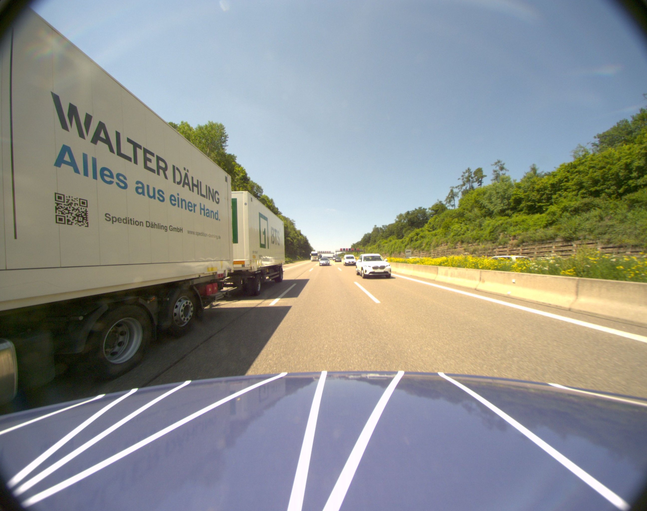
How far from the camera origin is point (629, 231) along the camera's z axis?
2218cm

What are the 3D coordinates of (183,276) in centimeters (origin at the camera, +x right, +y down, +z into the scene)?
(-276, 36, 444)

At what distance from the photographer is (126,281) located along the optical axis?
10.4 feet

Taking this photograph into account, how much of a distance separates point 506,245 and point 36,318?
47.6 metres

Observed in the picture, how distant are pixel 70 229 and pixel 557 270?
1043 centimetres

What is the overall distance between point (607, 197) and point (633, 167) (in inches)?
181

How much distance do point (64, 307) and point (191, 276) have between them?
7.46 feet

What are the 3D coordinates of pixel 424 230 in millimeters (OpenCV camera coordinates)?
(32968, -8966, 75242)

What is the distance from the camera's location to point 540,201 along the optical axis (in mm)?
37107

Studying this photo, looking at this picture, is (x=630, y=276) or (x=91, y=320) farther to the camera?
(x=630, y=276)

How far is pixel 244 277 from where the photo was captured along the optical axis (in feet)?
31.1

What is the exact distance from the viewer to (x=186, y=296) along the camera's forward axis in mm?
4691

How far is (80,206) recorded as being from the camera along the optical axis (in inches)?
102

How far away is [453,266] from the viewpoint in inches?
489

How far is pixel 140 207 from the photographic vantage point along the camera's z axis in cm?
345

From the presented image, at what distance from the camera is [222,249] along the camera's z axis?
6.16 metres

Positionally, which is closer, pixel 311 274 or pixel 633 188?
pixel 311 274

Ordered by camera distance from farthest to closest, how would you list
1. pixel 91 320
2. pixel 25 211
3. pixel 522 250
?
pixel 522 250 > pixel 91 320 > pixel 25 211

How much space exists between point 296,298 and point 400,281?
735 cm

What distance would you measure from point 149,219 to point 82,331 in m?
1.74

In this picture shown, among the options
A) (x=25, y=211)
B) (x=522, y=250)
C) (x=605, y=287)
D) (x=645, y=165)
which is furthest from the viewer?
(x=522, y=250)

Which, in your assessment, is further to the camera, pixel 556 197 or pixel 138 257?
pixel 556 197

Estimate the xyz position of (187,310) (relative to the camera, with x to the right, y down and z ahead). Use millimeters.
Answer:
(-2734, 1034, 4510)
